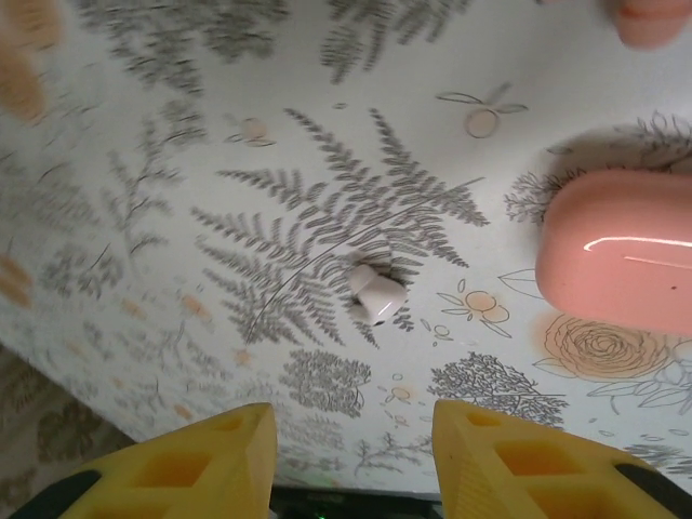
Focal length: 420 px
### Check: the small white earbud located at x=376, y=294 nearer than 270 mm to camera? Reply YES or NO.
YES.

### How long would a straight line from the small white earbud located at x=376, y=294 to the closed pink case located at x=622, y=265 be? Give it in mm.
78 mm.

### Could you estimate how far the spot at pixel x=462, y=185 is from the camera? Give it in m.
0.127 m.

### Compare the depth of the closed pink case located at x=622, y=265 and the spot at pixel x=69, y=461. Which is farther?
The spot at pixel x=69, y=461.

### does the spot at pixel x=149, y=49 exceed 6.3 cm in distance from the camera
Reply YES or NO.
YES.

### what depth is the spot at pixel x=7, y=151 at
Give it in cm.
20.2 cm.

